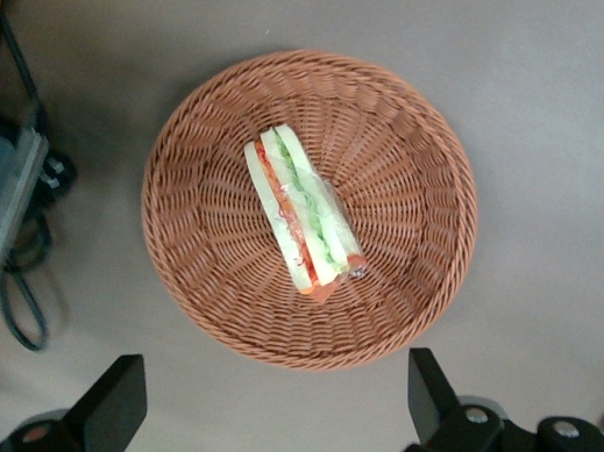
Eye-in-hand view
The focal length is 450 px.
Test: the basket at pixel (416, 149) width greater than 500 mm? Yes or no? no
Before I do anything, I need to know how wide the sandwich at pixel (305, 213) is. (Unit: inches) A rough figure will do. 2 in
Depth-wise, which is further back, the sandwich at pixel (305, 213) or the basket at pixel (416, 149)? the basket
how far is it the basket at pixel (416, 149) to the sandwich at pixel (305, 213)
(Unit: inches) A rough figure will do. 5 in
